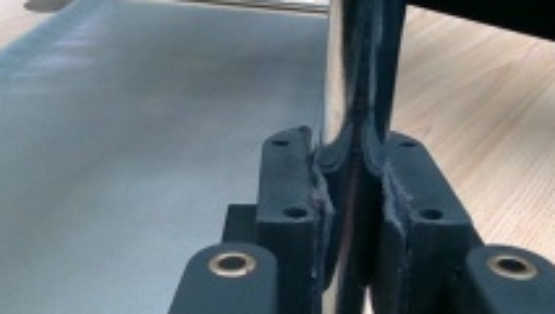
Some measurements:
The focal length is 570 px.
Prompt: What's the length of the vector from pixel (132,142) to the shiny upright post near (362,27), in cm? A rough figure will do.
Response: 28 cm.

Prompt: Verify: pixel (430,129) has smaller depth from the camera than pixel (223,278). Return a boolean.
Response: False

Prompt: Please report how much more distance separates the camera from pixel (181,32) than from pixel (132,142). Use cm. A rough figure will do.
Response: 16 cm.

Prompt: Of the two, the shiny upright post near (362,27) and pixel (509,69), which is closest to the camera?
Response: The shiny upright post near (362,27).

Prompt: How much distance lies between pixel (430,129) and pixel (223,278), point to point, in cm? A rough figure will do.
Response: 32 cm.

